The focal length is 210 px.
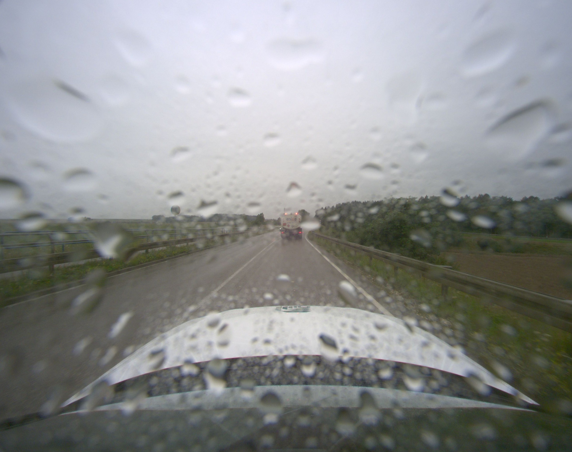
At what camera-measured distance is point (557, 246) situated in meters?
75.6

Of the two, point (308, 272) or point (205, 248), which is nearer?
point (308, 272)

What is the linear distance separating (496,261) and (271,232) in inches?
2666

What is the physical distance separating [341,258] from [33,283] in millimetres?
10024

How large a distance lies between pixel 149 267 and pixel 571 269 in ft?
263

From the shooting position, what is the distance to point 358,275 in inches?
253

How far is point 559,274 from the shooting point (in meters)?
43.7

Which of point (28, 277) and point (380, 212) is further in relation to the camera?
point (380, 212)

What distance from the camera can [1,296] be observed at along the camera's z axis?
4.49 metres

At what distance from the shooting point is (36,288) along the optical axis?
4.98m

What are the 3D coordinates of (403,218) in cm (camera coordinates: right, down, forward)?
(733, -41, 1386)

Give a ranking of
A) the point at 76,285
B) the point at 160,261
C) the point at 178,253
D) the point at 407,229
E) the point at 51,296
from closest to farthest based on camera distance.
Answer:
the point at 51,296 → the point at 76,285 → the point at 160,261 → the point at 178,253 → the point at 407,229

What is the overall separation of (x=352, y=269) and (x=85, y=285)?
807 centimetres

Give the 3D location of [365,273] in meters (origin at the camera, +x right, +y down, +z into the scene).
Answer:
(2.44, 1.55, 6.93)

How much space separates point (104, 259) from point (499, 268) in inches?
2769

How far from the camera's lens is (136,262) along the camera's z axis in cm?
833

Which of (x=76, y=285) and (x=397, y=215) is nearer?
(x=76, y=285)

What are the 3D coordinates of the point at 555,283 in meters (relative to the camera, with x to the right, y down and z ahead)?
(46.27, 10.12, 37.37)

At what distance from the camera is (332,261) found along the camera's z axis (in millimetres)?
8835

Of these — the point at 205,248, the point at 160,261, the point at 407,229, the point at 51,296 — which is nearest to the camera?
the point at 51,296

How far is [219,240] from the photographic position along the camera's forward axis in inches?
793

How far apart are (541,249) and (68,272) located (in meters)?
118

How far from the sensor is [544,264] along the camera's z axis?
2111 inches
